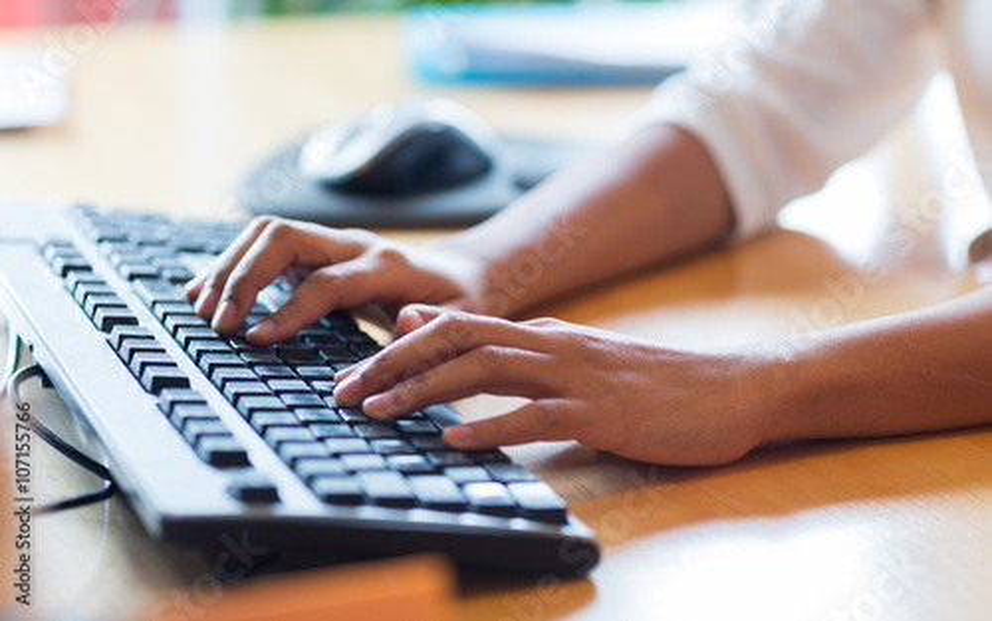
| closer: the keyboard key near column 538, row 500 or the computer mouse near column 401, row 149 | the keyboard key |
| the mouse pad near column 405, row 209 ↔ the keyboard key near column 538, row 500 distance | 35.0cm |
| the point at column 828, row 304 z-depth | 87.8cm |
| est. distance the point at column 294, row 498 to the computer mouse near column 401, row 149 | 38.0cm |
| depth to the mouse pad | 97.5cm |
